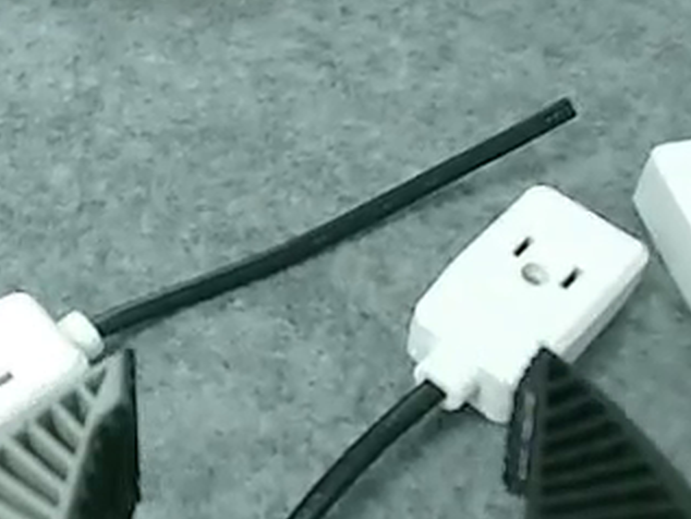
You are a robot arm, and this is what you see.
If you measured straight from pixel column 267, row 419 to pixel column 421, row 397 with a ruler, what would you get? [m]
~0.035 m
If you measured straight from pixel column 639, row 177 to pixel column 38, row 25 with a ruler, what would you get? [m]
~0.172 m
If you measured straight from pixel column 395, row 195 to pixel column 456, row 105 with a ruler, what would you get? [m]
~0.041 m
